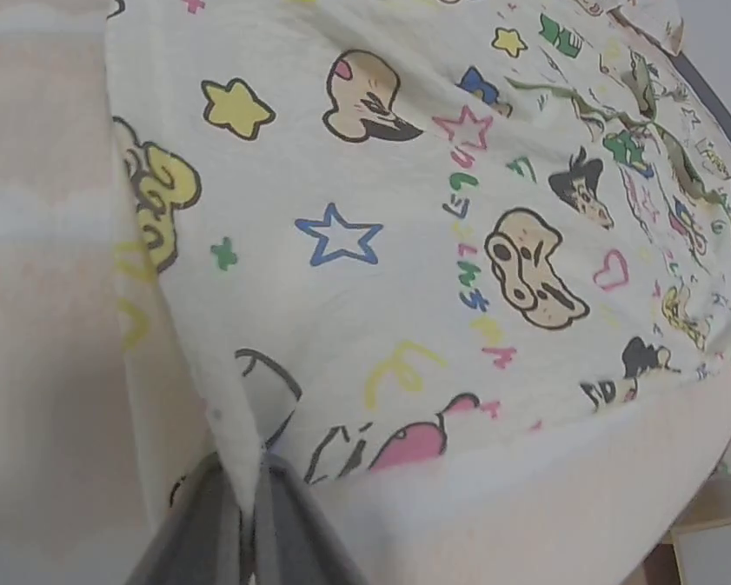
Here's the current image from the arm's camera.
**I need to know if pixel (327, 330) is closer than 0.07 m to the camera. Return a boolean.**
false

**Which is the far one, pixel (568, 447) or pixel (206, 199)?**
Pixel (568, 447), it's more distant.

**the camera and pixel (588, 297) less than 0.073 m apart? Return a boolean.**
false

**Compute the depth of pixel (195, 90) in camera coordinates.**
Around 0.111 m.

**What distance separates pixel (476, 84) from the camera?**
That's 0.193 m.

